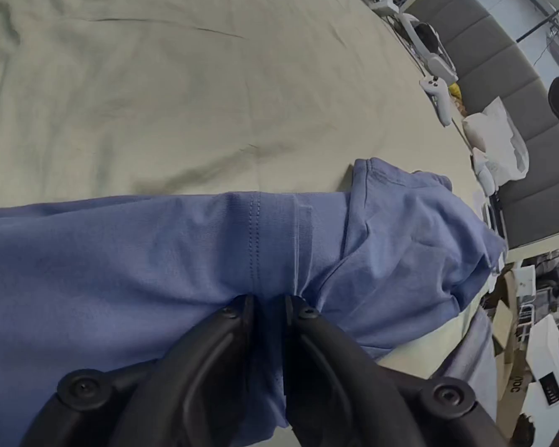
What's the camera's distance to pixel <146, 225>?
Approximately 9.5 centimeters.
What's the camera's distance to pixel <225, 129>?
Approximately 14.3 centimeters.
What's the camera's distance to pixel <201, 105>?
Approximately 13.8 centimeters.
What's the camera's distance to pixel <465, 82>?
Approximately 58.5 centimeters.
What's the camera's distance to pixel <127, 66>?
Approximately 11.6 centimeters.
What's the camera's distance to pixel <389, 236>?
Approximately 14.7 centimeters.
